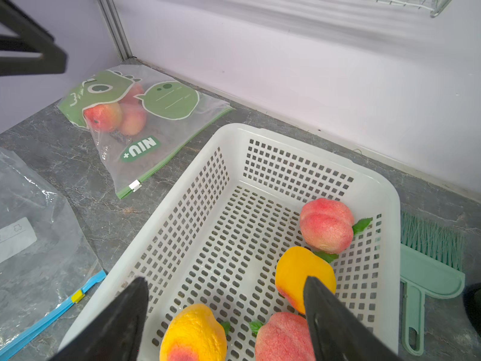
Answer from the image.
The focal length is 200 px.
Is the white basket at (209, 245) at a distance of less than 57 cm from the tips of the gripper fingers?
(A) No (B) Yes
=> (B) Yes
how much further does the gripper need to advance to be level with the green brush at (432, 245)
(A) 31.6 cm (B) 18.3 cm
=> (B) 18.3 cm
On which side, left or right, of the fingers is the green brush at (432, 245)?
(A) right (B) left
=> (A) right
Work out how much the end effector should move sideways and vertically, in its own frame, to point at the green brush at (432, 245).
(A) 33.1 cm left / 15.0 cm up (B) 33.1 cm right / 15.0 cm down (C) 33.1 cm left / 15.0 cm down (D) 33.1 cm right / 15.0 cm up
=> (B) 33.1 cm right / 15.0 cm down
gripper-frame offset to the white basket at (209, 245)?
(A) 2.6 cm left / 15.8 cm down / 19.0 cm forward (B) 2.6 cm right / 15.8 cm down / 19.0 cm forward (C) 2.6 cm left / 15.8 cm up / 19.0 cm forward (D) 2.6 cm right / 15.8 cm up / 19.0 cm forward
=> (A) 2.6 cm left / 15.8 cm down / 19.0 cm forward
